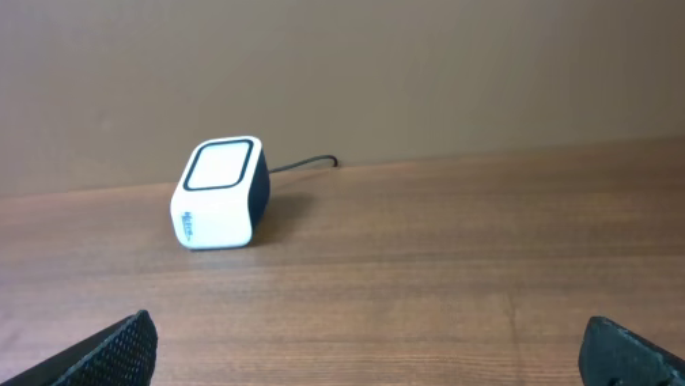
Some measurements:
**The spot at (x=514, y=275) and the spot at (x=23, y=60): distance in m? Digits only.**
0.709

**How far away does the spot at (x=507, y=182) sit from the point where this was shot in m? Digits only.**
0.533

**Need the closer of the spot at (x=8, y=318) and the spot at (x=309, y=355) to the camera.**
spot at (x=309, y=355)

**For this photo, is the spot at (x=455, y=356) or the spot at (x=23, y=60) closer to the camera?**
spot at (x=455, y=356)

